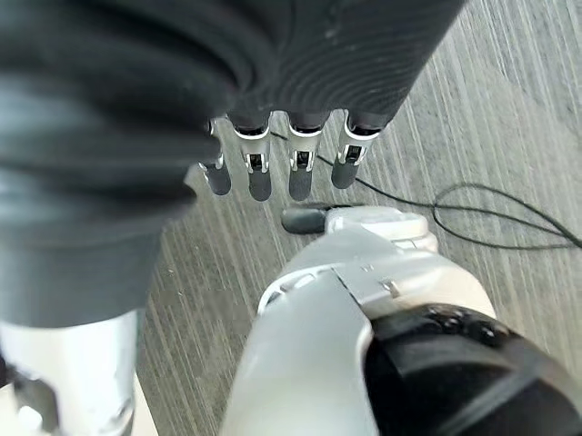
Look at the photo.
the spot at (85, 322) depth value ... 8.2 cm.
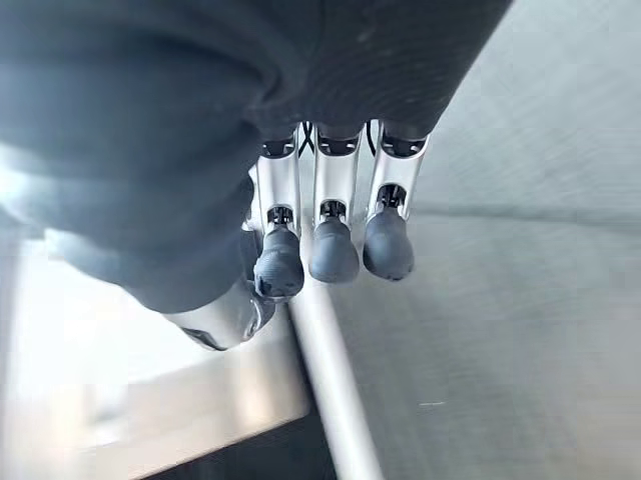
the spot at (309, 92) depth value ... 6.5 cm.
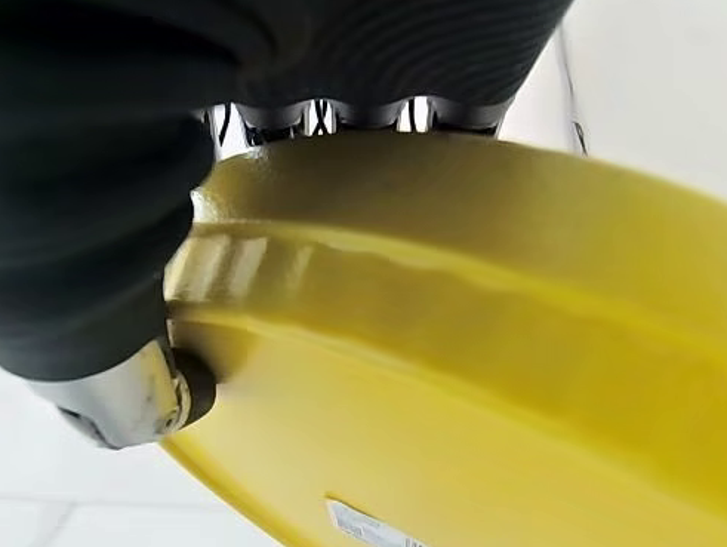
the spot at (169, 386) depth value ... 9.2 cm.
